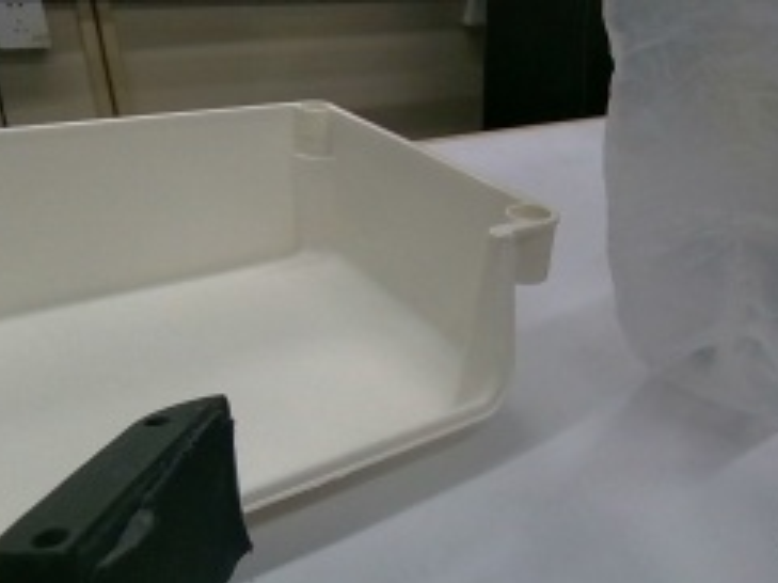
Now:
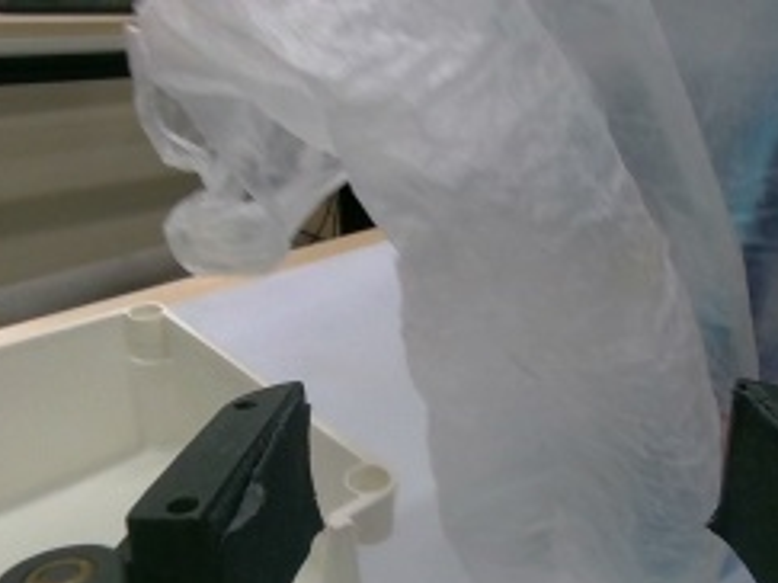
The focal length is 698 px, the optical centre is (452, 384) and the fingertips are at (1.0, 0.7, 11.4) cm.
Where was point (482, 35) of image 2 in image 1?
out of view
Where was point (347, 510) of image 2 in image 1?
[508, 227]
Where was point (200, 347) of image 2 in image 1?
[369, 140]
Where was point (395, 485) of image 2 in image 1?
[556, 219]
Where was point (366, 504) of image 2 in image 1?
[527, 226]
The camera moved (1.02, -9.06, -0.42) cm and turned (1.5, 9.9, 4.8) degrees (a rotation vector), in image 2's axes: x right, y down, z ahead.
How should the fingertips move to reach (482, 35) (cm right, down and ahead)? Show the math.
Match in image 1: out of view, so can't triangulate
Depth by eye ≈ 13.3 cm
Right of the camera = (x - centre x) · depth / focal length = (482 - 452) · 13.3 / 698 = 0.6 cm
Down from the camera = (y - centre y) · depth / focal length = (35 - 384) · 13.3 / 698 = -6.6 cm
From the fingertips = (right, down, depth) - fingertips = (0.6, -6.6, 13.3) - (1.0, 0.7, 11.4) = (-0.4, -7.3, 1.9) cm
Between the fingers? no
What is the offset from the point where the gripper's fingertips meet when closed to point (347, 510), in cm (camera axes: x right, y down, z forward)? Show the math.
Match in image 1: (508, 227)
Lens distortion: small
Without the rotation = (508, 227) rotated by (-1.5, -9.9, -4.8) degrees = (375, 247)
Disparity in y = 247 - 510 = -263 px
Pixels from centre = 247 - 384 = -137 px
Depth = (focal length · move down - pixels from centre · move ahead) / disparity = (698 · (-9.06) - (-137) · (-0.42)) / (-263) = (-6323.88 - 57.54) / (-263) = -6381.42 / (-263) = 24.3 cm
Right of the camera = (x - centre x) · depth / focal length = (347 - 452) · 24.3 / 698 = -3.7 cm
Down from the camera = (y - centre y) · depth / focal length = (510 - 384) · 24.3 / 698 = 4.4 cm
From the fingertips = (right, down, depth) - fingertips = (-3.7, 4.4, 24.3) - (1.0, 0.7, 11.4) = (-4.7, 3.7, 12.9) cm
Between the fingers? no
